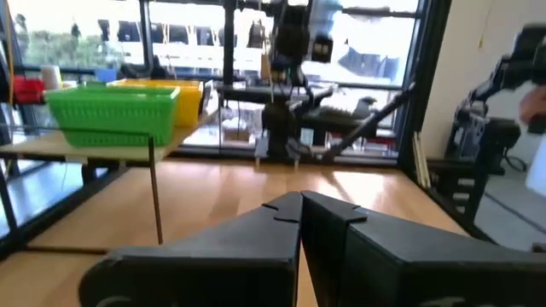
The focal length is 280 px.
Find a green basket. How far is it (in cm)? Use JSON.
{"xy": [133, 110], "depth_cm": 37.8}
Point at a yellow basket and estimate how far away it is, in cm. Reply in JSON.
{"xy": [186, 118], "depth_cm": 52.1}
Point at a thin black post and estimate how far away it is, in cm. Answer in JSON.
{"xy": [150, 139], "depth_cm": 36.1}
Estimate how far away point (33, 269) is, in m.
0.369
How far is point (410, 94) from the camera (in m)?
0.774
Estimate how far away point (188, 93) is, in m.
0.497
